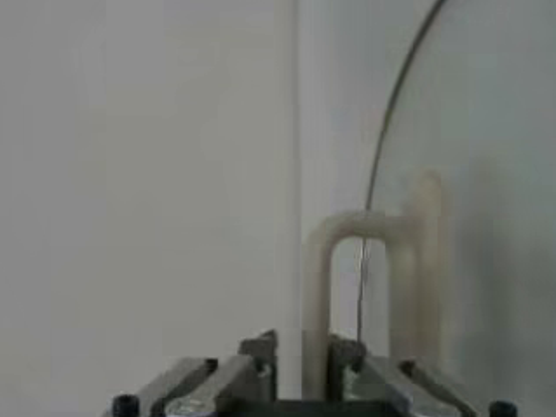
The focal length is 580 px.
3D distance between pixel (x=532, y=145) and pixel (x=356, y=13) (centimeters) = 21.6
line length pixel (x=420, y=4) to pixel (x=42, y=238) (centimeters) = 41.7
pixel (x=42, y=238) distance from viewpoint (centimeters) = 54.6
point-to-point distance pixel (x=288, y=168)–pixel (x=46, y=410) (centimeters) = 32.9
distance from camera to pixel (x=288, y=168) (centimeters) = 57.0
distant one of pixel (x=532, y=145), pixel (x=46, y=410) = pixel (x=46, y=410)
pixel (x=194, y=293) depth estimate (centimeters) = 56.1
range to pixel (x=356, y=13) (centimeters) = 37.9
